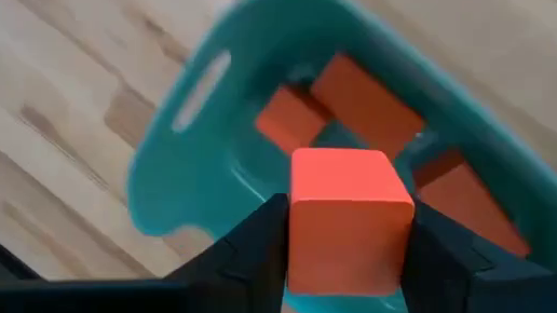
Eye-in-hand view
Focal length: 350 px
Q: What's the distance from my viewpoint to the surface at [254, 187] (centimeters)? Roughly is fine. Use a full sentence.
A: In camera coordinates, the surface at [254, 187] has a depth of 24 centimeters.
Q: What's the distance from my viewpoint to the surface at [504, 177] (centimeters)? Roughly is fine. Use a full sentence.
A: In camera coordinates, the surface at [504, 177] has a depth of 19 centimeters.
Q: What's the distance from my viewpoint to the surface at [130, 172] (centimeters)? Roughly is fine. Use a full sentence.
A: In camera coordinates, the surface at [130, 172] has a depth of 17 centimeters.
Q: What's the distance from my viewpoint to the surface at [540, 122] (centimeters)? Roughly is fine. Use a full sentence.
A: In camera coordinates, the surface at [540, 122] has a depth of 18 centimeters.
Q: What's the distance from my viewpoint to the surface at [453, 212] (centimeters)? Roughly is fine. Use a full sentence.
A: In camera coordinates, the surface at [453, 212] has a depth of 18 centimeters.
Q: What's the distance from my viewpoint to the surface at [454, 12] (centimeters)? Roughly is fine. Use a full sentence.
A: In camera coordinates, the surface at [454, 12] has a depth of 18 centimeters.
